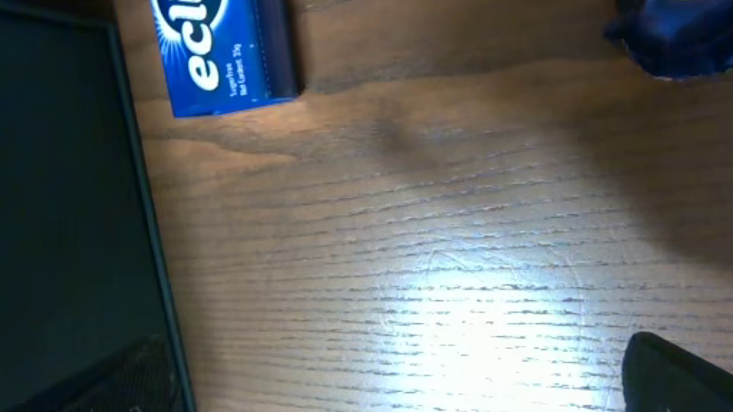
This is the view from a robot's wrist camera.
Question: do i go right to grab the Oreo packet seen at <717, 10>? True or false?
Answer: True

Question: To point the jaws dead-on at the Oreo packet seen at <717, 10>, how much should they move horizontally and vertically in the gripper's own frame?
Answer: Right by 64 mm; up by 67 mm

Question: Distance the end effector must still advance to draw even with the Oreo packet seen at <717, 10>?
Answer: 26 mm

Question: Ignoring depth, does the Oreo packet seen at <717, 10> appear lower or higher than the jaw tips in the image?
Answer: Higher

